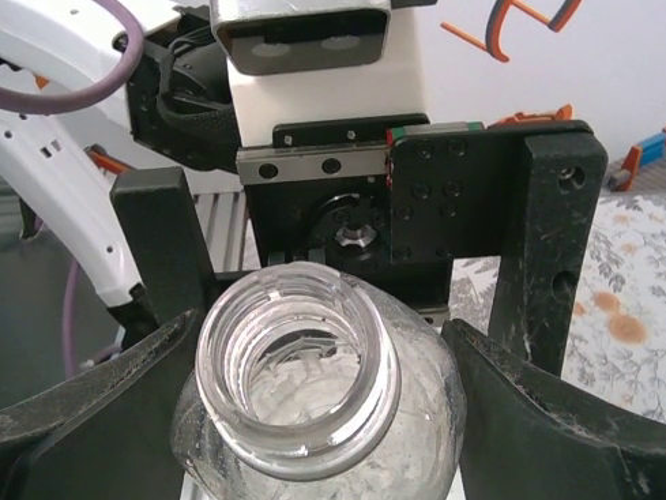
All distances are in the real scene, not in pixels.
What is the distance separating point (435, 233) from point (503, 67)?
58.6 centimetres

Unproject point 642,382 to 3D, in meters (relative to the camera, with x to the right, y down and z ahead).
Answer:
(0.308, 0.132, 0.529)

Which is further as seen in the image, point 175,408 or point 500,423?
point 175,408

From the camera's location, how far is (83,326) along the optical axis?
0.617 meters

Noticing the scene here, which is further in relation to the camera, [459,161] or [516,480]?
[459,161]

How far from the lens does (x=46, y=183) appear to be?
398 millimetres

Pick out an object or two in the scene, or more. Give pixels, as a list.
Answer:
- large colourless see-through plastic bottle (315,492)

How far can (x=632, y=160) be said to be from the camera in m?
0.793

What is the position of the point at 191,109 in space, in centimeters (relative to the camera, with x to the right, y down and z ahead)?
(-6.7, -6.7, 25.5)

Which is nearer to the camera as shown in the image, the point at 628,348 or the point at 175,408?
the point at 175,408

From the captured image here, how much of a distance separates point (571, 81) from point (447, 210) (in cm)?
63.4

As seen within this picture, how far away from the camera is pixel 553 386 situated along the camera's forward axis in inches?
3.70

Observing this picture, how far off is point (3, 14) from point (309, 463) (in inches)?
12.51

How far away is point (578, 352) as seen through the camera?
560 millimetres

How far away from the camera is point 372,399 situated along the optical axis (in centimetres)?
9.8

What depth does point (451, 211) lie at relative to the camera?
0.557 ft

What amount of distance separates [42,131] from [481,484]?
41.4cm

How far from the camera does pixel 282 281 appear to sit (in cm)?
12.0
